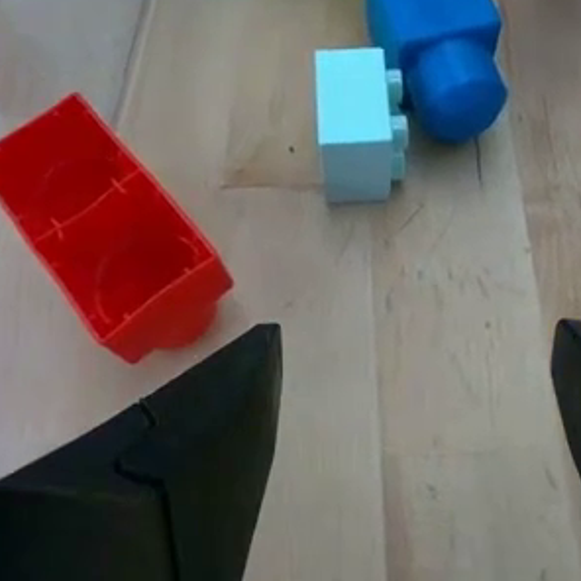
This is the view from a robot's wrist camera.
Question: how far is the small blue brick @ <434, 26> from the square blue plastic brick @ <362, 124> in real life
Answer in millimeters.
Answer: Just about 40 millimeters.

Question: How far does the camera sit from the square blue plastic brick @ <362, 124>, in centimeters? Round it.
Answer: Depth: 16 centimeters.

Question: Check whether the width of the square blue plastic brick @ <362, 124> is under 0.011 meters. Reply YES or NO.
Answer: NO.

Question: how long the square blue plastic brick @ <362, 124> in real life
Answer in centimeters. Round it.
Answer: Estimated 4 centimeters.

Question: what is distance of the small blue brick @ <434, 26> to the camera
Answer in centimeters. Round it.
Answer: About 18 centimeters.

